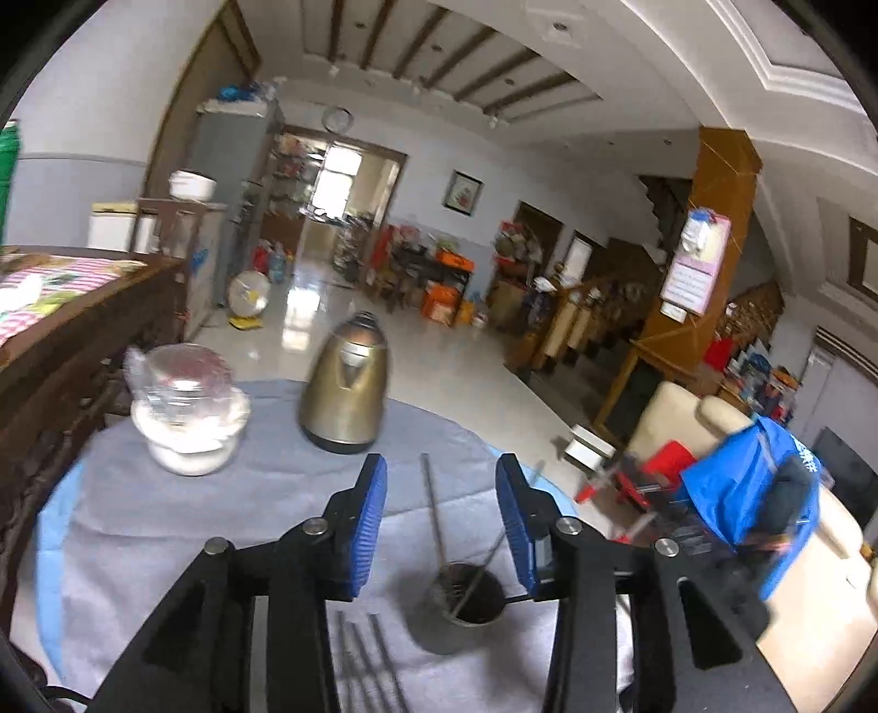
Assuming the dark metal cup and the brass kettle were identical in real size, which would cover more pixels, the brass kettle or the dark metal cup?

the dark metal cup

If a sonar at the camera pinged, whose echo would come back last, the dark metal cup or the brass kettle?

the brass kettle

